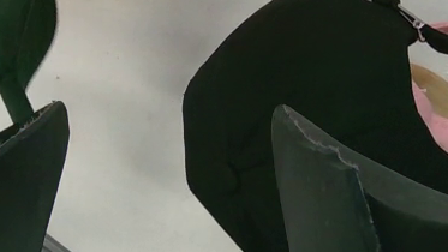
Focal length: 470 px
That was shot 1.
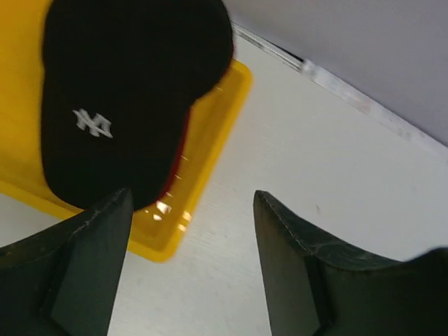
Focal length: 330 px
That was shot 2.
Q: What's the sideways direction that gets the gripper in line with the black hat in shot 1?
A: right
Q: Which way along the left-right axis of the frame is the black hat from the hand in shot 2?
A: left
